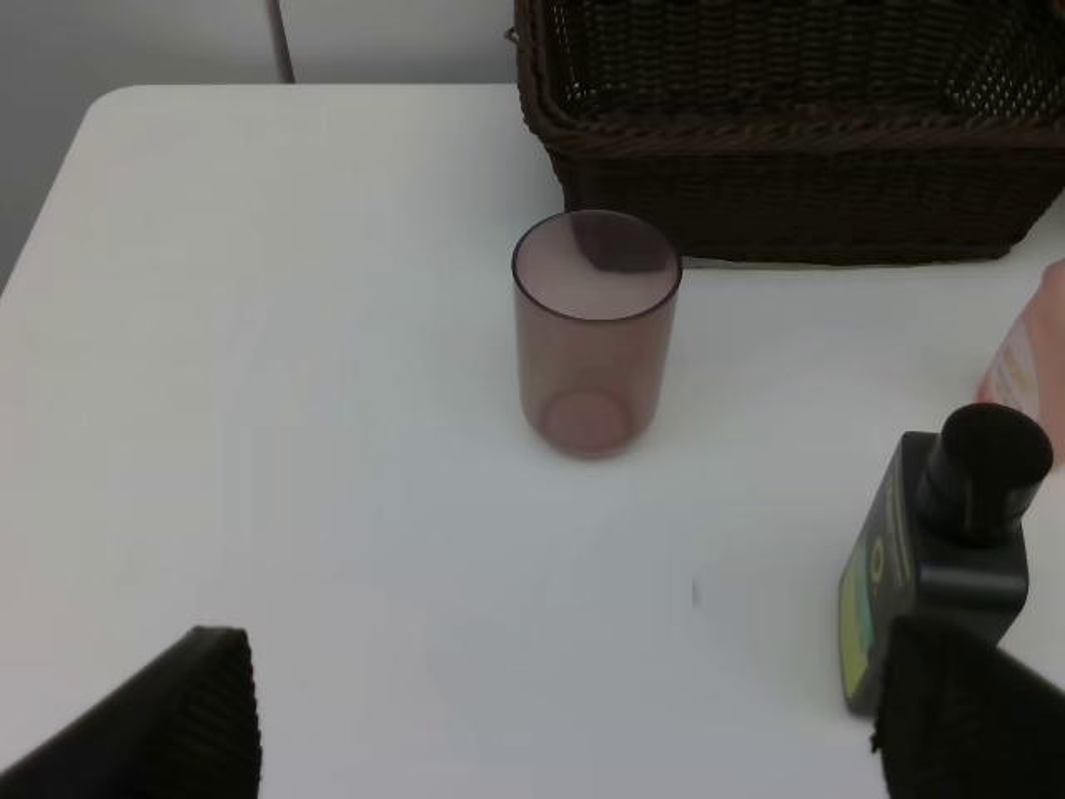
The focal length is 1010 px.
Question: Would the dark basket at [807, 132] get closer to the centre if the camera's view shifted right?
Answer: yes

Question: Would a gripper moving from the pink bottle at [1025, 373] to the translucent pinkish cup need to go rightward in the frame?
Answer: no

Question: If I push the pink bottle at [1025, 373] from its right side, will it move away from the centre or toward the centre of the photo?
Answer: toward the centre

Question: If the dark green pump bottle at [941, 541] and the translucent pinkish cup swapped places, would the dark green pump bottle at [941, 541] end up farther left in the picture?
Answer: yes

